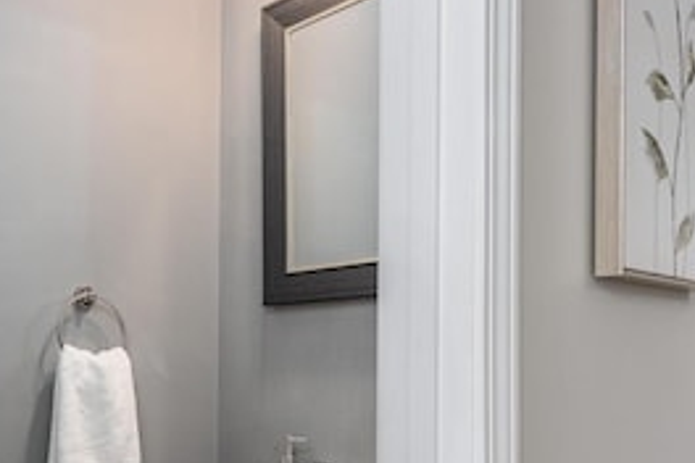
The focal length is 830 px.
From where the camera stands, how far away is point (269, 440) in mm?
1800

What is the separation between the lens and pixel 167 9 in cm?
193

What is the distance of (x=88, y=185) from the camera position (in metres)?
1.72

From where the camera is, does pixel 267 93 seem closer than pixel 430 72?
No

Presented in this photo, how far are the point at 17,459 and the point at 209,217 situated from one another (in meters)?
0.72

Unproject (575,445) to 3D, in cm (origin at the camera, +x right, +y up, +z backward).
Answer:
(28, -27, -105)

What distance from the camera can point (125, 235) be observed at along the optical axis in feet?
5.84

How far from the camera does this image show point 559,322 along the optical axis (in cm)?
105

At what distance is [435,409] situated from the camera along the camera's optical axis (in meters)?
0.93

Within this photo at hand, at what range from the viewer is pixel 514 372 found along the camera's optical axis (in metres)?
0.93

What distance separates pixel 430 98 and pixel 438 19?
0.09 metres

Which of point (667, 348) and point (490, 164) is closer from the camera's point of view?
point (490, 164)

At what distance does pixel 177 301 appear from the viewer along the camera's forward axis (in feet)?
6.13

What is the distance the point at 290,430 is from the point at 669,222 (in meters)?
0.88

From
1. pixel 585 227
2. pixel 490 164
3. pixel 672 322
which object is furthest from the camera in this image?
pixel 672 322

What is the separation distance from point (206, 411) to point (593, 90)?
3.74ft

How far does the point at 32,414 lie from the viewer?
1557mm

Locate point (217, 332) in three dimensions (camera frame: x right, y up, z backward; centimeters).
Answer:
(-31, -24, -194)

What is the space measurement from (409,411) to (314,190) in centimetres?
91

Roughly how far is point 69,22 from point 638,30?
1.09 m

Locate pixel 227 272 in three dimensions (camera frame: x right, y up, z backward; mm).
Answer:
(-285, -99, -1944)

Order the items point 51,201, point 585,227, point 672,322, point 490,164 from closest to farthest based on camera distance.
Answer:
point 490,164 < point 585,227 < point 672,322 < point 51,201
